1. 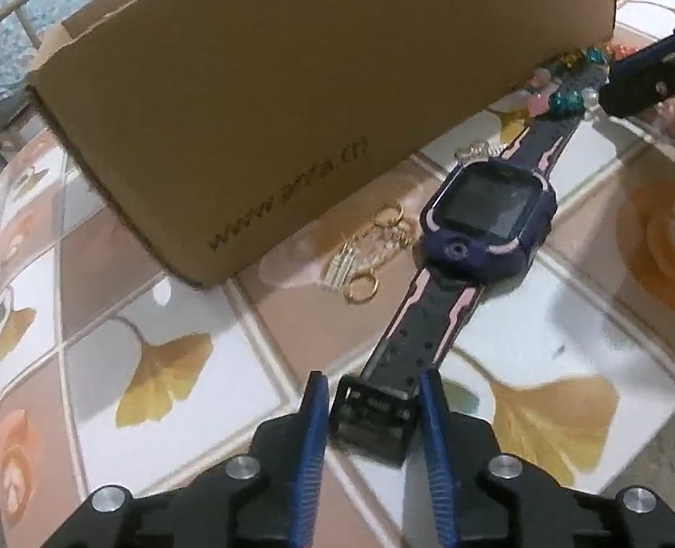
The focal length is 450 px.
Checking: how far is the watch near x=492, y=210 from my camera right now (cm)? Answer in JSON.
{"value_cm": 14.7}

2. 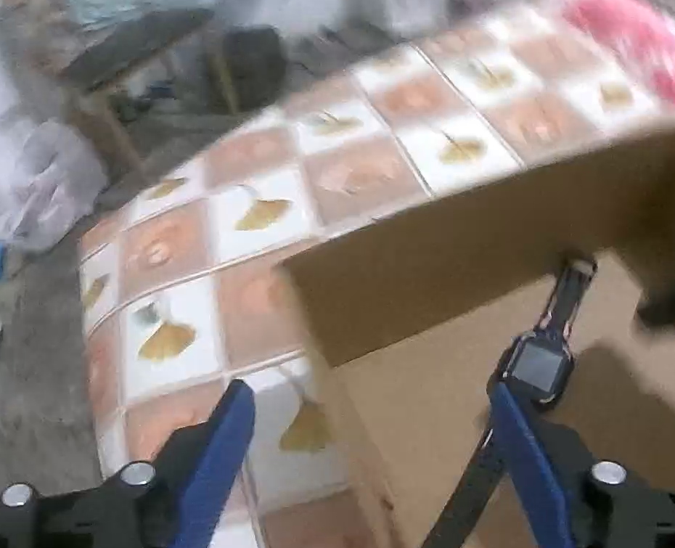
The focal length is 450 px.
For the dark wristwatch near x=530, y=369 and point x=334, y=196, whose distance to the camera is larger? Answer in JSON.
{"value": "point x=334, y=196"}

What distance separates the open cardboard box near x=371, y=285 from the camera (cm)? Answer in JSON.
{"value_cm": 24.1}

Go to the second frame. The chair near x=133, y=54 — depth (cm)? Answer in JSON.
{"value_cm": 91.3}

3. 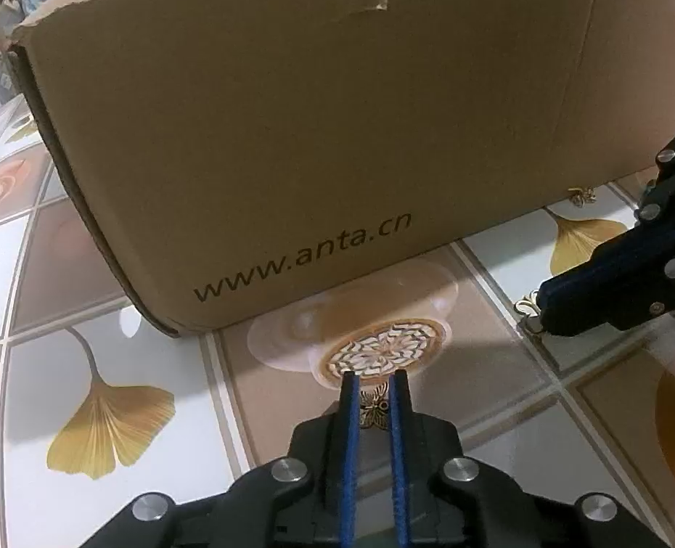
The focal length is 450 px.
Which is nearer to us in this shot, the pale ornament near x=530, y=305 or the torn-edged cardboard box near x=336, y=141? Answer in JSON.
{"value": "torn-edged cardboard box"}

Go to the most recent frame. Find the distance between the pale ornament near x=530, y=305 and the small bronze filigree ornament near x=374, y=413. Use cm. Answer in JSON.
{"value_cm": 6.9}

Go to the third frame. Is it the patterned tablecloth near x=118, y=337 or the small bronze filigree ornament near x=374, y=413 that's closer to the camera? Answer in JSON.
{"value": "small bronze filigree ornament"}

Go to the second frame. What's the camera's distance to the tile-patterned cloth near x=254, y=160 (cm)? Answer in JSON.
{"value_cm": 43.8}

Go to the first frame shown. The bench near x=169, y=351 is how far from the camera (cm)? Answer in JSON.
{"value_cm": 17.3}

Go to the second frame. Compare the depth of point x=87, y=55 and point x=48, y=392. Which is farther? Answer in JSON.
{"value": "point x=87, y=55"}

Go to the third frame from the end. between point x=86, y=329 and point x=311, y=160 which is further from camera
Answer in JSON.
{"value": "point x=86, y=329"}

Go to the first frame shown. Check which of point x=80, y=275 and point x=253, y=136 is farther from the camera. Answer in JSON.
{"value": "point x=80, y=275"}

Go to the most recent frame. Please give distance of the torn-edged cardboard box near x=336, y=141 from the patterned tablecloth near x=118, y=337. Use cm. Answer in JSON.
{"value_cm": 11.1}

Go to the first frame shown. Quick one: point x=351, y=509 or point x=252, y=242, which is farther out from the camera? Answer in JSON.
{"value": "point x=252, y=242"}

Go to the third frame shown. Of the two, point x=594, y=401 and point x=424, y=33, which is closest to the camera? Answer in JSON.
{"value": "point x=424, y=33"}

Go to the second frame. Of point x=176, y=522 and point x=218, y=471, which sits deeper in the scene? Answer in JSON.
{"value": "point x=218, y=471"}

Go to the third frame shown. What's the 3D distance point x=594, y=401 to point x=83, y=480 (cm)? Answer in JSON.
{"value_cm": 16.9}

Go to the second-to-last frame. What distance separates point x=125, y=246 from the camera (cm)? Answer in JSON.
{"value_cm": 40.0}

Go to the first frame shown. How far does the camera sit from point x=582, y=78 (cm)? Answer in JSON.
{"value_cm": 19.4}

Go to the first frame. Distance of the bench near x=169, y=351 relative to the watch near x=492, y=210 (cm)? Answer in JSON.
{"value_cm": 13.7}

